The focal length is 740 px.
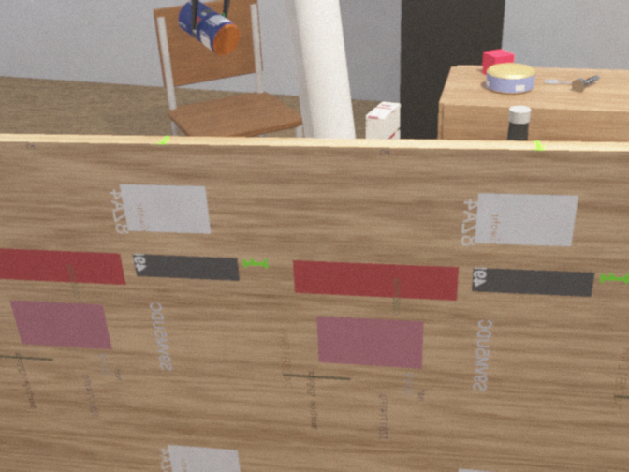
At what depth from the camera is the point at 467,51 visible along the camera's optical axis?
2.45m

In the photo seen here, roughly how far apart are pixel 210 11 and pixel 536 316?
37.75 inches

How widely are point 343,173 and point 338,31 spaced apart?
48.7 centimetres

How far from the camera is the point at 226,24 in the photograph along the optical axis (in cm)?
141.0

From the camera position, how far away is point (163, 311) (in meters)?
0.82

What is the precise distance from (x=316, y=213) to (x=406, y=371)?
21.2 cm

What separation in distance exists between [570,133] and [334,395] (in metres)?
0.69

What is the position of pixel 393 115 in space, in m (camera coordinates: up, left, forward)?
(0.239, -0.157, 1.471)

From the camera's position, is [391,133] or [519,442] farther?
[391,133]

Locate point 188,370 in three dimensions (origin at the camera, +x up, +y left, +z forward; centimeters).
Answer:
(-15.7, 14.7, 86.2)

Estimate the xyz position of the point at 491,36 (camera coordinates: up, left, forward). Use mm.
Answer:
(652, -579, 2416)

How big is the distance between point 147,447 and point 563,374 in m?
0.51

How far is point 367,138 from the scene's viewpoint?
1459 millimetres

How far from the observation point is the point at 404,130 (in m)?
2.61

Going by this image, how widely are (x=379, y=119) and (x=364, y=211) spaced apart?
73.3 cm

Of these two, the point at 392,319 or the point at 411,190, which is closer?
the point at 411,190

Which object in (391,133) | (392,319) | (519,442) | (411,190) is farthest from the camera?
(391,133)

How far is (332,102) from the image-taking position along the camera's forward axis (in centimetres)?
114.8

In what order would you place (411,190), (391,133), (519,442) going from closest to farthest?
(411,190) < (519,442) < (391,133)

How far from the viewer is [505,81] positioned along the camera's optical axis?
1.31 metres

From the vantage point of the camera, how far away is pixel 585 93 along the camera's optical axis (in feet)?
4.31

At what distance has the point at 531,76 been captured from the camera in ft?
4.31

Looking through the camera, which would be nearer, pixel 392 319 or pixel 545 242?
pixel 545 242
